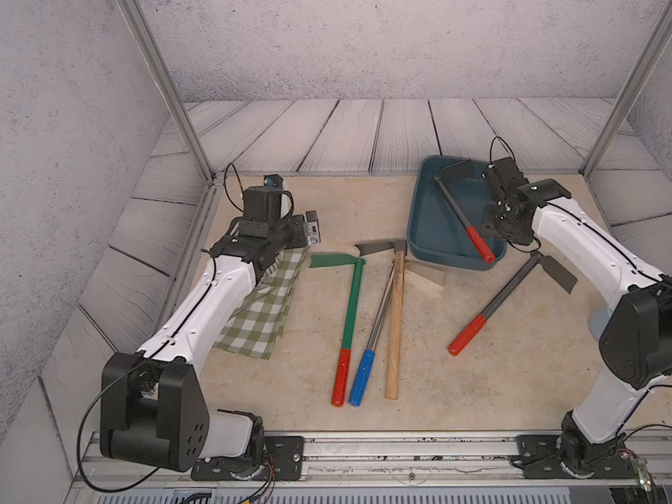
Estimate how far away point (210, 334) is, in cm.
49.1
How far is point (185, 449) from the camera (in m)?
0.423
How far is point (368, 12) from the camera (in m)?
0.909
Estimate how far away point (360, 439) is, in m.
0.780
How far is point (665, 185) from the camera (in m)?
0.941
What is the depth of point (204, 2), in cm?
88.9
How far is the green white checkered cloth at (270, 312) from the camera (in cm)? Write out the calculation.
Actual span ~ 23.6 cm
Edge pixels: (237, 354), (302, 269)
Span in pixels = sqrt((302 - 237)**2 + (354 - 269)**2) = 107 px
Focal length ~ 400 px
Depth = focal length * actual span / span in pixels = 400 * 23.6 / 107 = 88.2 cm
